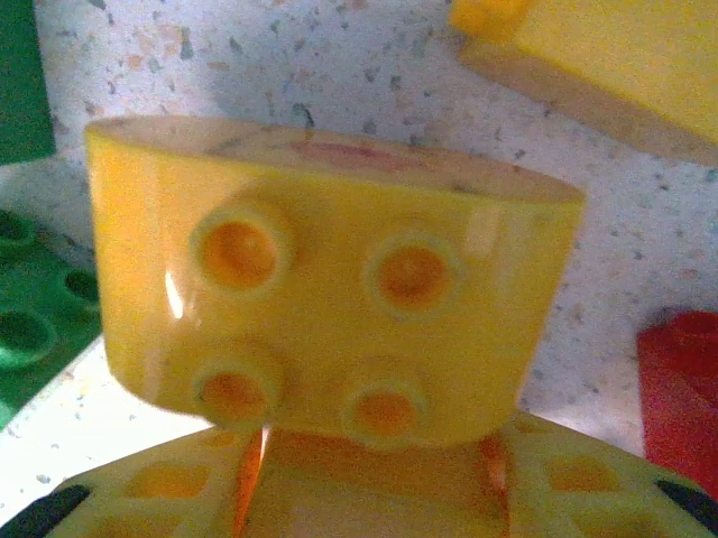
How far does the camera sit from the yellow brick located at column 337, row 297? 0.044 m.
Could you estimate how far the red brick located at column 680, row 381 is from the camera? 0.077 m.
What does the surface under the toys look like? It is pale with scattered brownish and grey-green speckles.
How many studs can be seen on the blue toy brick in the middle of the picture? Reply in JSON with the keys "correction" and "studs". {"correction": "The brick in the middle is yellow, not blue.", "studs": 4}
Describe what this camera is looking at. A yellow toy brick with round studs is seen close up in the middle, just above the gripper at the bottom edge. Other toy pieces surround it, with green on the left, yellow at the top right and red on the right. They are on a pale, speckled surface.
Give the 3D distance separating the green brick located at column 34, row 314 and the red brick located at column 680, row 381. 0.109 m.
